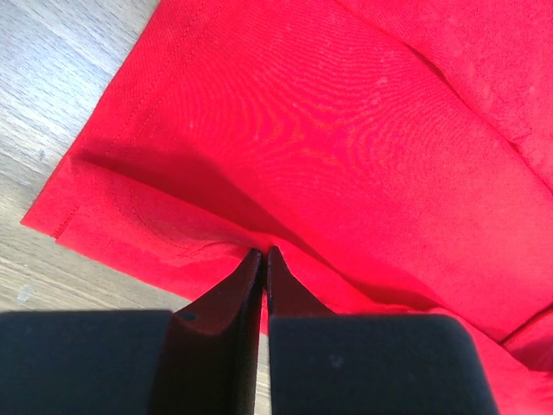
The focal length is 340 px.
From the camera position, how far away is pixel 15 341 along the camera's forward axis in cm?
3.2

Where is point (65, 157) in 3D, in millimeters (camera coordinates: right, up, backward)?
(-95, 24, -149)

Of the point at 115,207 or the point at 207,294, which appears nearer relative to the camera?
the point at 207,294

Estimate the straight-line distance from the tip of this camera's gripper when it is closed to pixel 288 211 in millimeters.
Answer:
42

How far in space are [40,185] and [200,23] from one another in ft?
0.338

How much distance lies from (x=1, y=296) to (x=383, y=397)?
22.1 cm

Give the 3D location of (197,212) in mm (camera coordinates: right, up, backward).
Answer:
(-40, 0, -168)

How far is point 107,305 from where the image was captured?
198mm

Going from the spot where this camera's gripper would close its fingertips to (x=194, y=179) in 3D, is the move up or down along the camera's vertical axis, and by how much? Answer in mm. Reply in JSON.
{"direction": "up", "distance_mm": 35}

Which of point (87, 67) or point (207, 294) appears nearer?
point (207, 294)

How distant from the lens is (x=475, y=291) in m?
0.255

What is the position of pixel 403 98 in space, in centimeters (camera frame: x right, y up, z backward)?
(6.2, 5.6, -16.6)

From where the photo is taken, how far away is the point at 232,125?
15.5 cm

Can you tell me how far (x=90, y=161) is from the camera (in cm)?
15.2

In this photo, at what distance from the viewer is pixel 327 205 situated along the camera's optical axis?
18.7 cm

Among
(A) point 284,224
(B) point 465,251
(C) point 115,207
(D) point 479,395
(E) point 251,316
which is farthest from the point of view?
(B) point 465,251

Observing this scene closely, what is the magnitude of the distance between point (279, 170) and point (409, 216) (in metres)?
0.088

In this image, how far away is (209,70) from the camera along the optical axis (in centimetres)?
14.1

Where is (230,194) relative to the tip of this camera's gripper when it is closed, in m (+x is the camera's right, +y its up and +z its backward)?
(-0.019, 0.027, -0.025)

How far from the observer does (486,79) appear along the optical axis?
0.164 meters

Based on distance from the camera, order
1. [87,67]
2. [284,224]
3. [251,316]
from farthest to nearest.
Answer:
[284,224], [87,67], [251,316]

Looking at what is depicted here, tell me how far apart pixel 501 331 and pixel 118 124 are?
1.082 ft

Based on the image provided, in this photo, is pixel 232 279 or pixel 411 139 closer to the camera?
pixel 232 279

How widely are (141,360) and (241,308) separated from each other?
2.08 inches

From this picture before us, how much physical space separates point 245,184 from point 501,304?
237 millimetres

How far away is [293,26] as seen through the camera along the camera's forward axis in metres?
0.139

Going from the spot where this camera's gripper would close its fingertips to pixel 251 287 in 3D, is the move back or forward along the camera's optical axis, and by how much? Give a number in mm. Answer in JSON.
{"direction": "back", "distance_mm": 48}
